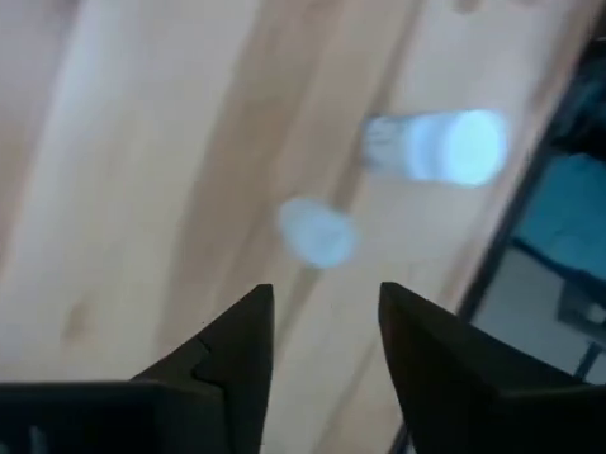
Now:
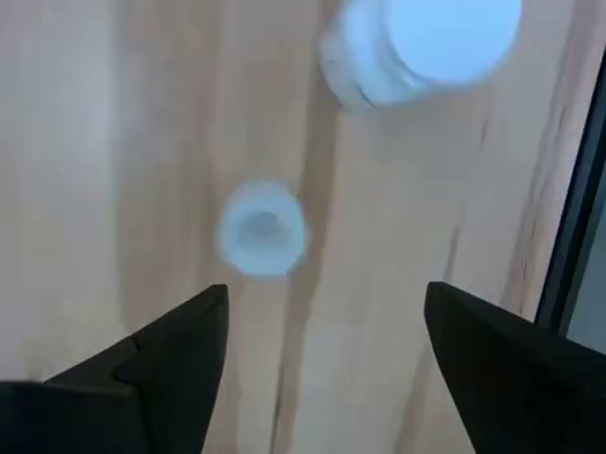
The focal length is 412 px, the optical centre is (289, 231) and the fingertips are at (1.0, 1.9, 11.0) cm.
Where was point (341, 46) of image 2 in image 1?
[397, 137]
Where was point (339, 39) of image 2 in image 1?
[392, 130]
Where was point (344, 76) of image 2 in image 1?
[389, 152]
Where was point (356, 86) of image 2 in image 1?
[402, 164]
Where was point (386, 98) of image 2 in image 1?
[421, 177]
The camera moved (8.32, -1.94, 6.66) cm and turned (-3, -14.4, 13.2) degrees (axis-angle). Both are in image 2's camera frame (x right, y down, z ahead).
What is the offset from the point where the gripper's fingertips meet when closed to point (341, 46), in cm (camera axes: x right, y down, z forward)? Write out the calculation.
Same point in image 1: (397, 137)
Lens distortion: small
With the camera's turn undone = (397, 137) rotated by (3, 14.4, -13.2) degrees = (489, 66)
Disparity in x = 489 - 341 = 148 px
Pixels from centre = 489 - 289 = 200 px
Depth = (focal length × move right - pixels from centre × move ahead) / disparity = (412 × 8.32 - 200 × 6.66) / 148 = (3427.84 - 1332) / 148 = 2095.84 / 148 = 14.2 cm
Right of the camera = (x - centre x) × depth / focal length = (341 - 289) × 14.2 / 412 = 1.8 cm
Down from the camera = (y - centre y) × depth / focal length = (46 - 231) × 14.2 / 412 = -6.4 cm
Offset = (right, down, depth) - fingertips = (1.8, -6.4, 14.2) - (1.0, 1.9, 11.0) = (0.8, -8.3, 3.2) cm
If I closed now, would that point be between the fingertips? no
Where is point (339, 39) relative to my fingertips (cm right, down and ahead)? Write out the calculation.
Same point in image 1: (392, 130)
Lens distortion: small
With the camera's turn undone = (392, 130) rotated by (3, 14.4, -13.2) degrees = (481, 60)
Disparity in x = 481 - 339 = 142 px
Pixels from centre = 481 - 289 = 192 px
Depth = (focal length × move right - pixels from centre × move ahead) / disparity = (412 × 8.32 - 192 × 6.66) / 142 = (3427.84 - 1278.72) / 142 = 2149.12 / 142 = 15.1 cm
Right of the camera = (x - centre x) × depth / focal length = (339 - 289) × 15.1 / 412 = 1.8 cm
Down from the camera = (y - centre y) × depth / focal length = (39 - 231) × 15.1 / 412 = -7.0 cm
Offset = (right, down, depth) - fingertips = (1.8, -7.0, 15.1) - (1.0, 1.9, 11.0) = (0.8, -8.9, 4.1) cm
If I closed now, would that point be between the fingertips? no
